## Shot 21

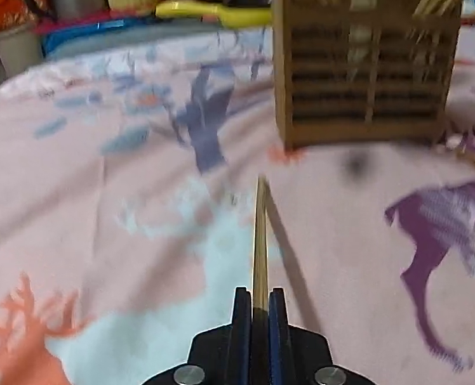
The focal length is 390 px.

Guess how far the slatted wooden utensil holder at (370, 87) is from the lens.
284 mm
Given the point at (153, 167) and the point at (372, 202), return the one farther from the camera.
the point at (153, 167)
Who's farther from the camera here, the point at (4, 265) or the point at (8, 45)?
the point at (8, 45)
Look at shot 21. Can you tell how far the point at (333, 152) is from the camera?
303 mm
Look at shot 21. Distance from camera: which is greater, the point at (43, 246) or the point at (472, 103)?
the point at (472, 103)
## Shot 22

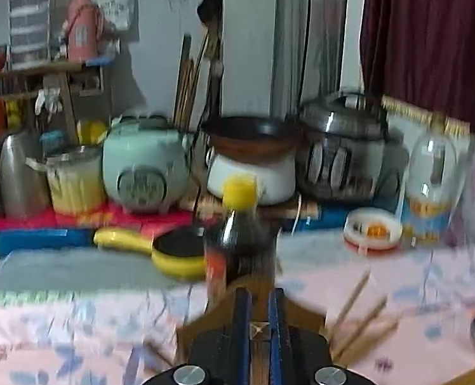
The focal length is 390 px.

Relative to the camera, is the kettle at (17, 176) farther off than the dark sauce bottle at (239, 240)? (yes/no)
yes
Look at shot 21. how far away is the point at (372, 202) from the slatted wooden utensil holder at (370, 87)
95 mm
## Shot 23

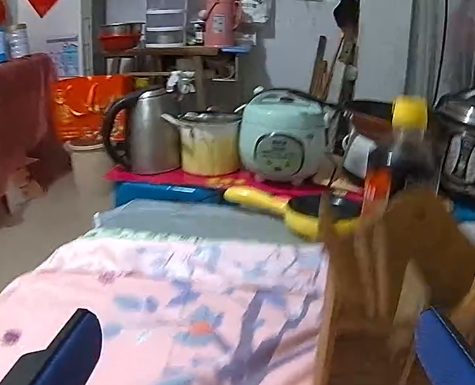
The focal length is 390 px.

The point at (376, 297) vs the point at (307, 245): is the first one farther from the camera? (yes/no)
no
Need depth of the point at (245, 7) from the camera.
2100 mm
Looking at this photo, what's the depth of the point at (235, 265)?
552 mm
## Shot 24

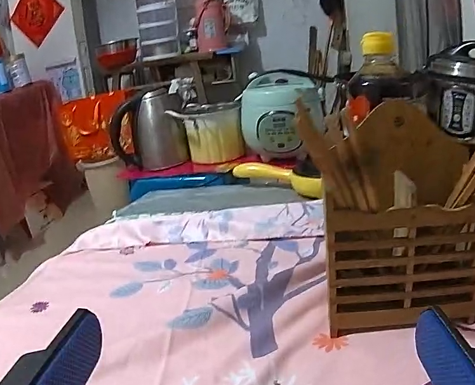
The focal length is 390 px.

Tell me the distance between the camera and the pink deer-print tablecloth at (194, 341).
331 mm
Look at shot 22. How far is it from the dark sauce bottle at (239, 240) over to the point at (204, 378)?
297 mm
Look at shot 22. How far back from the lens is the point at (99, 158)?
931 mm
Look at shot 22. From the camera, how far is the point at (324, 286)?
634 mm
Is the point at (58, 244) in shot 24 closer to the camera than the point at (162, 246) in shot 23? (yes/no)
no
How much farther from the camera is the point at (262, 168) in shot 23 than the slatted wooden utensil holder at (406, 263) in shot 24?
630 mm
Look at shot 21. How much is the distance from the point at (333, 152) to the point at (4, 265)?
256 mm
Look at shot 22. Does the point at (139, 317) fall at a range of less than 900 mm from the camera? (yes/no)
yes
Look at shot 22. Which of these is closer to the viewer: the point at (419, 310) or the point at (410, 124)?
the point at (419, 310)
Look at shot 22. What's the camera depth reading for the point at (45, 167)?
877 mm
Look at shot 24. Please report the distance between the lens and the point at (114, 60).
2023 mm
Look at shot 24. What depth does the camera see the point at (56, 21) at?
2079 mm
